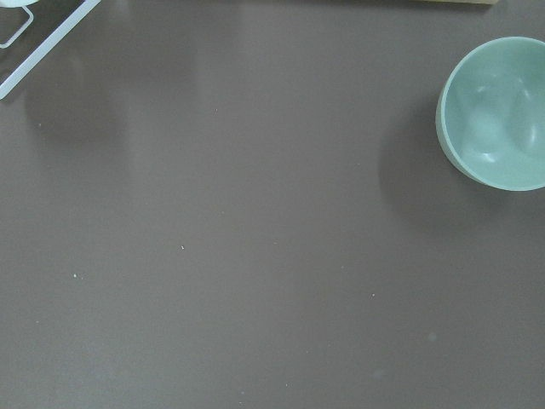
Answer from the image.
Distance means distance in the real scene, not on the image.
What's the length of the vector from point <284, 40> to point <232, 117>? My estimate is 93 mm.
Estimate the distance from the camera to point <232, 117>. It's 394 mm away.
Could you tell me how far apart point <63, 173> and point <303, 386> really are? approx 318 mm
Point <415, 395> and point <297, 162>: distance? Approximately 262 mm.
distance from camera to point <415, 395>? Point <415, 395> sits about 395 mm away.
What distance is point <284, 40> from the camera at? About 395 mm from the camera.
